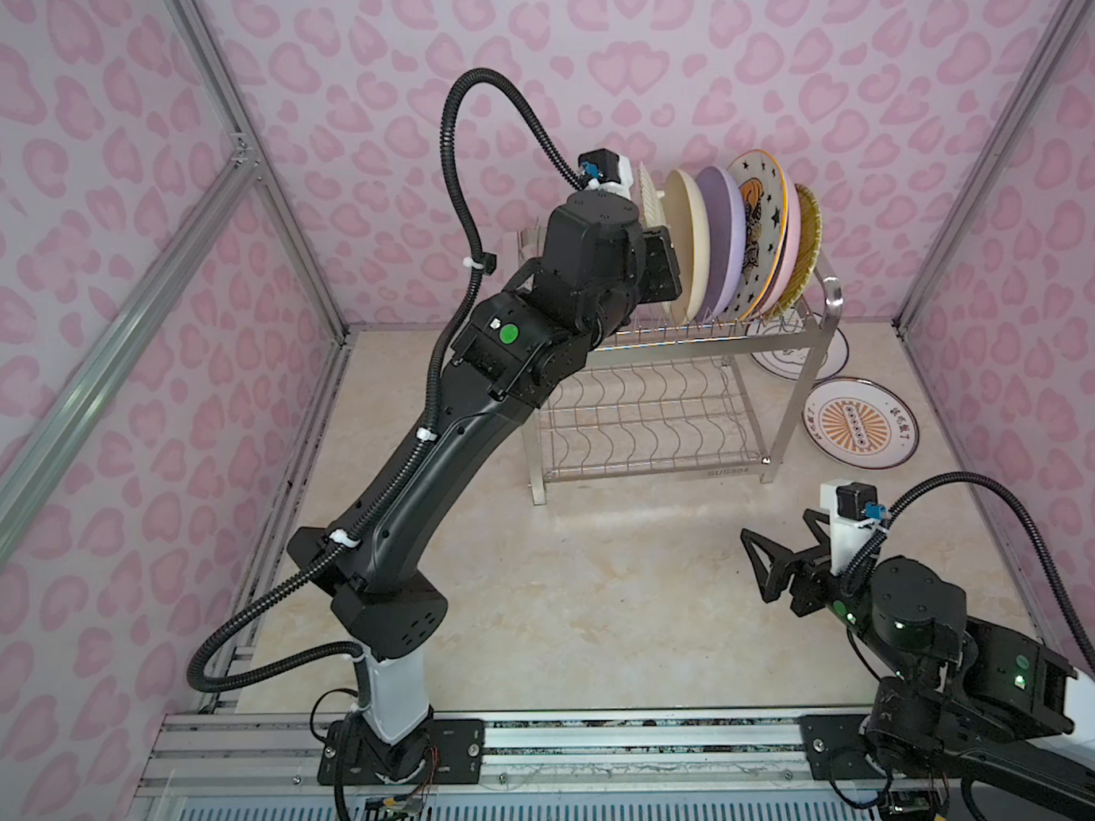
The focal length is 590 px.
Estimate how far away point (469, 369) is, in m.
0.45
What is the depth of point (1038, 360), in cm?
92.1
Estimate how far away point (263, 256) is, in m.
1.01
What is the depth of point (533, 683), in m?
0.81
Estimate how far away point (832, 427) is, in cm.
106.5
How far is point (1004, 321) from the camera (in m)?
0.99
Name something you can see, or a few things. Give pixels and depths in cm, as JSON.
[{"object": "white star cartoon plate", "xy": [761, 171], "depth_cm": 72.9}, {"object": "pink bear plate", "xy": [793, 249], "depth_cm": 67.7}, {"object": "yellow woven plate", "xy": [815, 217], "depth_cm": 70.1}, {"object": "aluminium base rail", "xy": [569, 764], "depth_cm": 74.2}]
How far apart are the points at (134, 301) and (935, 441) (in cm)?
122.6
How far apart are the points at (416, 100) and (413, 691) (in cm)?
81.5
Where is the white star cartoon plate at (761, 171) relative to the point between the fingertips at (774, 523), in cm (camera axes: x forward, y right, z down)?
2.5, -0.9, -42.5
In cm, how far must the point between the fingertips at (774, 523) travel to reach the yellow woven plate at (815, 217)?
36.5
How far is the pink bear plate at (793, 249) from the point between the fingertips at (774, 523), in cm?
32.0
